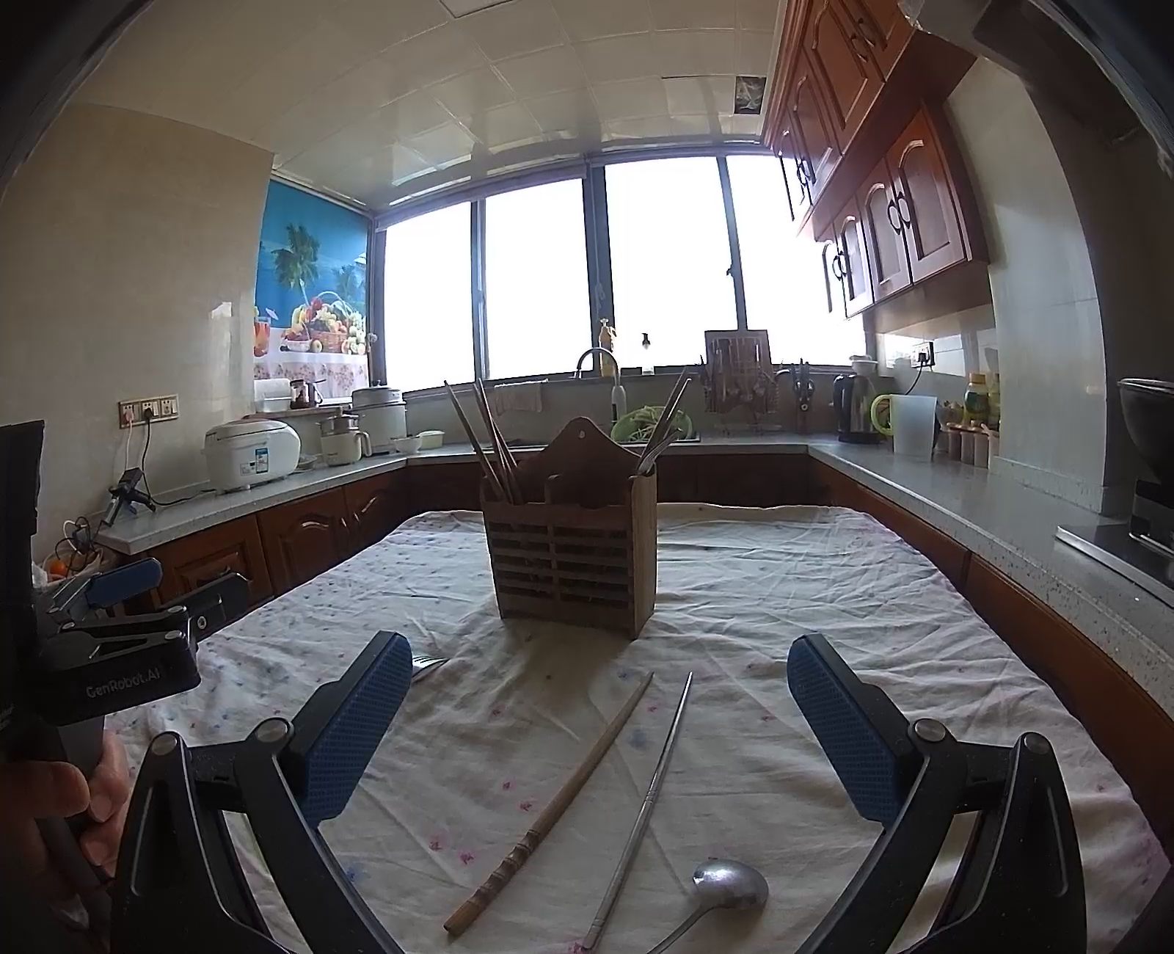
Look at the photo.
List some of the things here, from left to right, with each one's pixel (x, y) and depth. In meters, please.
1. white rice cooker: [245, 453]; 1.087 m
2. white rice cooker: [380, 410]; 1.816 m
3. silver fork: [423, 665]; 0.326 m
4. wooden utensil holder: [573, 563]; 0.387 m
5. silver faucet: [618, 397]; 1.816 m
6. black electric kettle: [854, 394]; 1.275 m
7. clear plastic pitcher: [910, 420]; 0.903 m

